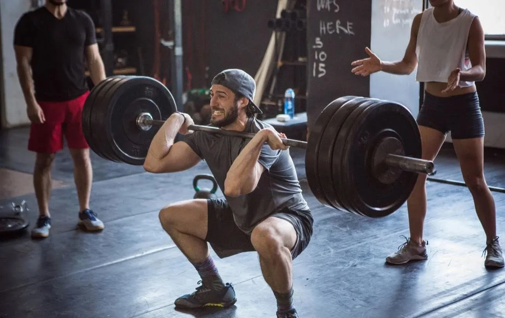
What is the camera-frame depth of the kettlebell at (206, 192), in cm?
387.9
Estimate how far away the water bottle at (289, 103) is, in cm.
586.3
